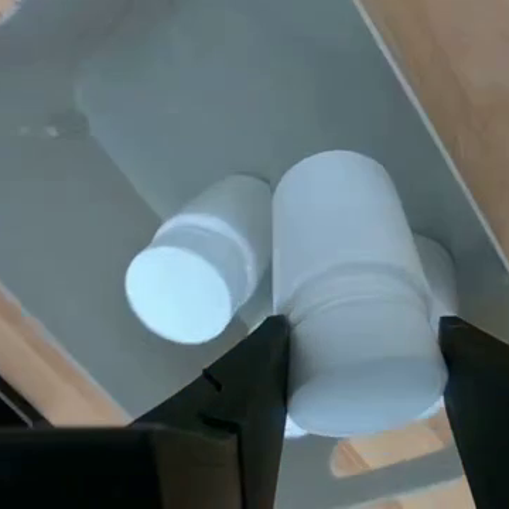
Question: In the real world, how wide is the white pill bottle near <341, 242>? [inches]
Answer: 1.4

Question: Depth to the light grey-blue basket near <75, 168>, please. [inches]
Answer: 7.4

Question: For this image, determine the depth of the white pill bottle near <341, 242>. [inches]
Answer: 4.1

Question: Can you estimate how far the light grey-blue basket near <75, 168> is from the white pill bottle near <341, 242>? [inches]
Answer: 5.5

